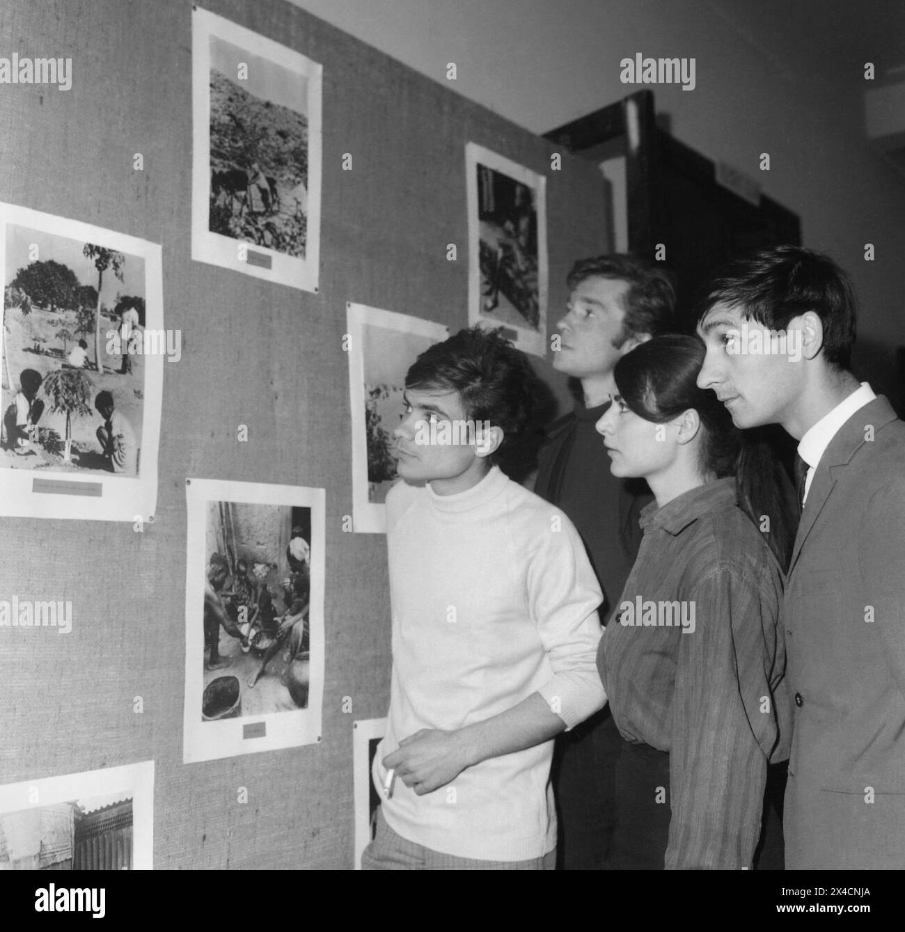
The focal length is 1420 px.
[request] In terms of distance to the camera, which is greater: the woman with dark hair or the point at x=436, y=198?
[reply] point at x=436, y=198
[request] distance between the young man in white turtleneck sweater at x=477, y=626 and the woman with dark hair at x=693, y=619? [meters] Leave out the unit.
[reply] 0.34
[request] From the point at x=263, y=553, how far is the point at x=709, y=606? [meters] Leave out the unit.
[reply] 0.65
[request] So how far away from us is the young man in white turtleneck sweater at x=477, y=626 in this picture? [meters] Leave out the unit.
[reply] 2.11
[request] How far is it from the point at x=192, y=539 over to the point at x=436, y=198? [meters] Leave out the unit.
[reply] 0.79
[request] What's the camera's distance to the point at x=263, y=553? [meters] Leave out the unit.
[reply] 2.09
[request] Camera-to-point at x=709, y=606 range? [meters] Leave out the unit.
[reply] 1.92
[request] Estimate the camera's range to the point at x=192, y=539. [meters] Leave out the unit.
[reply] 2.00
